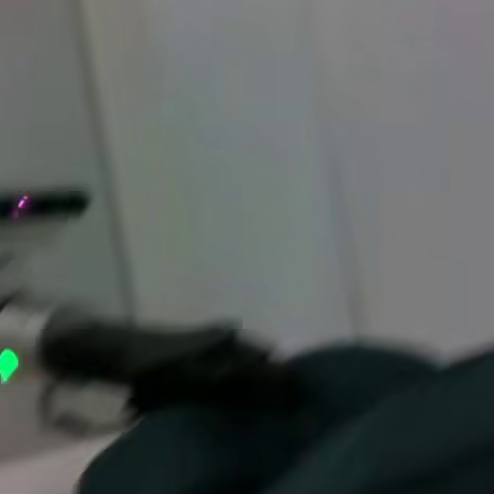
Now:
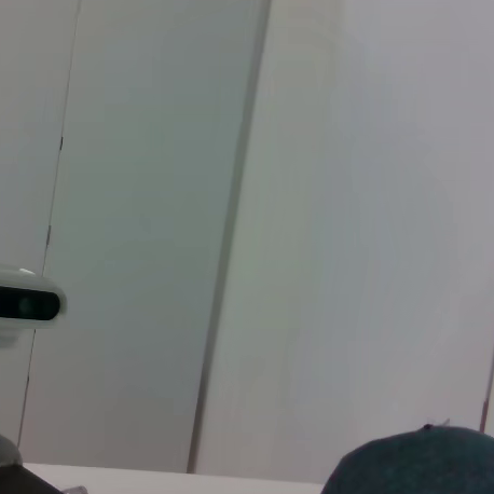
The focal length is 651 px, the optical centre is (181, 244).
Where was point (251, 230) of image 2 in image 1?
[136, 204]
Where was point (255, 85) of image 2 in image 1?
[98, 71]
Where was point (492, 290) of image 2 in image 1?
[328, 197]
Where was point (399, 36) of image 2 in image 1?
[202, 1]
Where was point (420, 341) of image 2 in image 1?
[291, 255]
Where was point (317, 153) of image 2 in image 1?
[169, 120]
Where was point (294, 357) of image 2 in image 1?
[204, 303]
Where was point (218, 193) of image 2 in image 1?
[97, 179]
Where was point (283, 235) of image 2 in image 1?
[163, 201]
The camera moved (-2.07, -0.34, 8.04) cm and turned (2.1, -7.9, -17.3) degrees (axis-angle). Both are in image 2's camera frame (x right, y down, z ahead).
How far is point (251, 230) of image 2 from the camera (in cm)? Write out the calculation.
Match in image 1: (136, 204)
Lens distortion: small
Without the rotation = (136, 204) rotated by (-2.1, 7.9, 17.3) degrees = (235, 229)
Parallax in x = 235 - 251 = -16 px
Pixels from centre = 235 - 181 = 54 px
Depth = (focal length × move right - pixels from centre × move ahead) / parallax = (651 × (-2.07) - 54 × 8.04) / (-16) = (-1347.57 - 434.16) / (-16) = -1781.73 / (-16) = 111.4 cm
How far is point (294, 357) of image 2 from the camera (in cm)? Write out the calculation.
Match in image 1: (204, 303)
Lens distortion: small
Without the rotation = (204, 303) rotated by (-2.1, 7.9, 17.3) degrees = (271, 346)
Parallax in x = 271 - 294 = -23 px
Pixels from centre = 271 - 181 = 90 px
Depth = (focal length × move right - pixels from centre × move ahead) / parallax = (651 × (-2.07) - 90 × 8.04) / (-23) = (-1347.57 - 723.6) / (-23) = -2071.17 / (-23) = 90.1 cm
